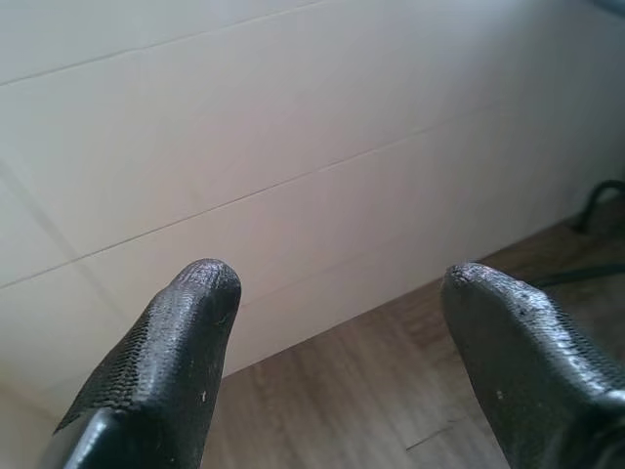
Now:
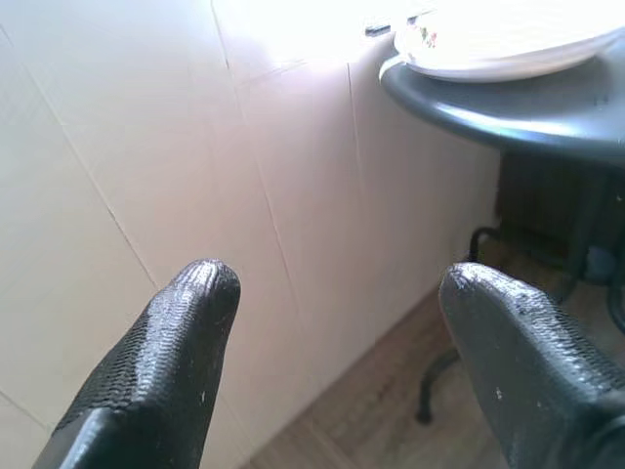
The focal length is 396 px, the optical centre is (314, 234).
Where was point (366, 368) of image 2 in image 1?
hidden
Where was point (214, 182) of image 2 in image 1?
[379, 58]
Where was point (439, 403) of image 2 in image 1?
hidden
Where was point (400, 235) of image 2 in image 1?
[524, 164]
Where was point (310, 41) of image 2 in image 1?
out of view
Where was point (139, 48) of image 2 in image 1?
out of view
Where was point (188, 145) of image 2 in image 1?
[368, 15]
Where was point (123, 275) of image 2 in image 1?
[287, 124]
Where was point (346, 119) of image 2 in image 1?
[513, 23]
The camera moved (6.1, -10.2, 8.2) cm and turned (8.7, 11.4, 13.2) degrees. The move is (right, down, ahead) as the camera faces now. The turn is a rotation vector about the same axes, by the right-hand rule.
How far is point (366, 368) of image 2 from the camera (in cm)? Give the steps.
Match in image 1: hidden, so can't triangulate
Estimated depth ~ 92.5 cm
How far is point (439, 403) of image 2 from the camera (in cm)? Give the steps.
Match in image 1: hidden, so can't triangulate
Estimated depth ~ 84.9 cm
